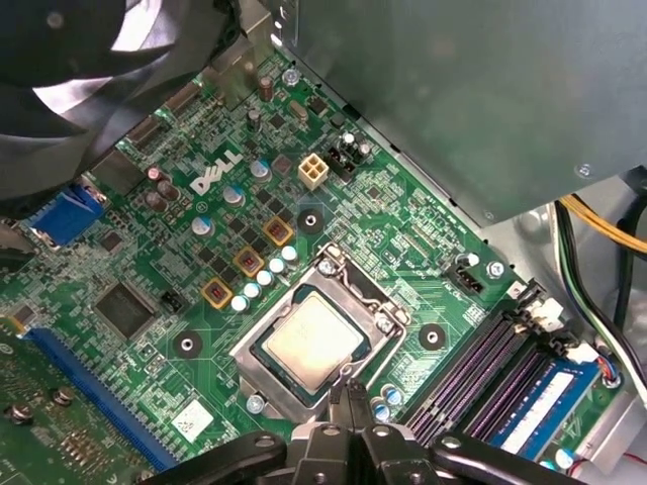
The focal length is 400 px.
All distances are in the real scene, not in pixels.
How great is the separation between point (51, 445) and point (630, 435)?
23.6 cm

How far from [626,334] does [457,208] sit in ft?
0.349

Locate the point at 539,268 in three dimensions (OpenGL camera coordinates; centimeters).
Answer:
(10.8, -1.0, -19.9)

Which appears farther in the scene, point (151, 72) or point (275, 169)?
point (275, 169)

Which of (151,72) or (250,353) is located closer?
(151,72)

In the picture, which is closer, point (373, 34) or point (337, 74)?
point (373, 34)

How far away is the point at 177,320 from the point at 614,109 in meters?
0.169

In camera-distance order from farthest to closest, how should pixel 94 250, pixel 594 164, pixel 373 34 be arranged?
1. pixel 94 250
2. pixel 373 34
3. pixel 594 164

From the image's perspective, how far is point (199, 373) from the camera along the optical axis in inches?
6.63

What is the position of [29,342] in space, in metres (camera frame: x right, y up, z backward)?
(-0.113, -0.037, -0.152)

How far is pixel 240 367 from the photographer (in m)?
0.167

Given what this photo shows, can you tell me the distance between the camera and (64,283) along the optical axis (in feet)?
0.555

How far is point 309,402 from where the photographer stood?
6.54 inches

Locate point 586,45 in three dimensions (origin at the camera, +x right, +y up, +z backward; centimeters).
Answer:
(6.4, 4.9, -9.6)

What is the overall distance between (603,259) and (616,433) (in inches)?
3.29

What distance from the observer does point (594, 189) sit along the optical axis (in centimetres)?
20.9

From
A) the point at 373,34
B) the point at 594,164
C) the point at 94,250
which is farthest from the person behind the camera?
the point at 94,250

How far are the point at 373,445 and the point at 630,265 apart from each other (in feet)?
0.586

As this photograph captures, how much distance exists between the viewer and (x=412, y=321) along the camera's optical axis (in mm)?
180

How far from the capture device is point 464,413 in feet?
0.557

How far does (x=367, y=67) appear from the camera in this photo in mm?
167

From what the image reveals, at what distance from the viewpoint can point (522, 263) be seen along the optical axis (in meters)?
0.199
